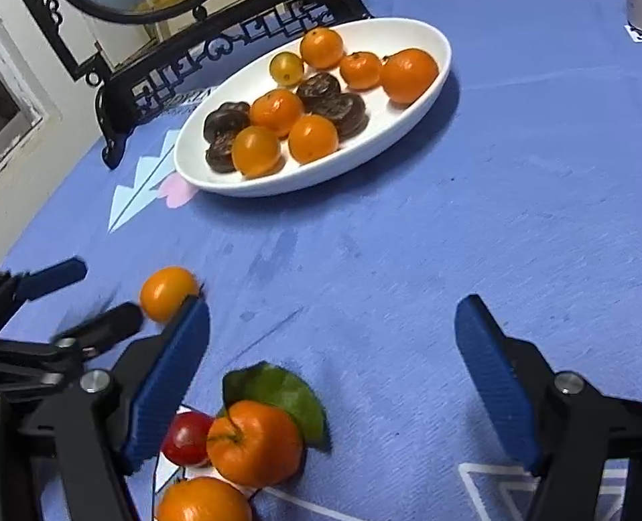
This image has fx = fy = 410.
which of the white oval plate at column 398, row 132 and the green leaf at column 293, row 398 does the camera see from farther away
Of the white oval plate at column 398, row 132 and the green leaf at column 293, row 398, the one farther from the camera is the white oval plate.
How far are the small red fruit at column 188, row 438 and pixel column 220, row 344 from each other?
Pixel column 220, row 344 lies at a distance from the small red fruit at column 188, row 438 of about 67 millimeters.
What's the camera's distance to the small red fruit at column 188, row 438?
The image puts the small red fruit at column 188, row 438 at a depth of 178 millimeters.
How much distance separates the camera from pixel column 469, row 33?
Pixel column 469, row 33 lies at roughly 348 millimeters from the camera.
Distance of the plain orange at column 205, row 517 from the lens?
Looking through the camera, the plain orange at column 205, row 517 is about 137 millimeters away.
